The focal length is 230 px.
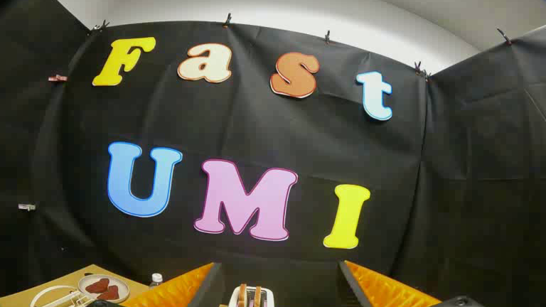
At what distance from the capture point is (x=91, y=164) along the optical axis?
75.6cm

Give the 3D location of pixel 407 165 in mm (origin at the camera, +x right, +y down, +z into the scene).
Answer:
(574, 49, 883)

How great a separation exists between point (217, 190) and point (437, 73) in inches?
48.89

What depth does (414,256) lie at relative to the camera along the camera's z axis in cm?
77.7

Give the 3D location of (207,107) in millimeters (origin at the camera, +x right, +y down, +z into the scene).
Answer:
(-242, -198, 832)

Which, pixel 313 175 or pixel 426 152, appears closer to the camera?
pixel 313 175

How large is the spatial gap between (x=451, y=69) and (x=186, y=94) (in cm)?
124.1

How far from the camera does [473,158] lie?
2.177ft

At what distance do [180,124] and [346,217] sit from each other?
741mm

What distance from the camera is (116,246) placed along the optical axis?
0.719m

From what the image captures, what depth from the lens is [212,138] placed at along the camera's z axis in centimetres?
81.6

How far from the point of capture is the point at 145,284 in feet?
2.288

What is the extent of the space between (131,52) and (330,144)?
101.7cm

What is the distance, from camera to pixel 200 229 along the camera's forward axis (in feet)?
2.485

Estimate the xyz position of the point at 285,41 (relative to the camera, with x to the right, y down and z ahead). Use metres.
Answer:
(0.048, -0.572, 0.924)

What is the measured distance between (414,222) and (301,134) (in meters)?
0.655

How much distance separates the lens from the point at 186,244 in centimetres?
74.6

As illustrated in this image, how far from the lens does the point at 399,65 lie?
978 millimetres

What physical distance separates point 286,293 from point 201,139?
29.24 inches

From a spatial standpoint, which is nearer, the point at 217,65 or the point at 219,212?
the point at 219,212
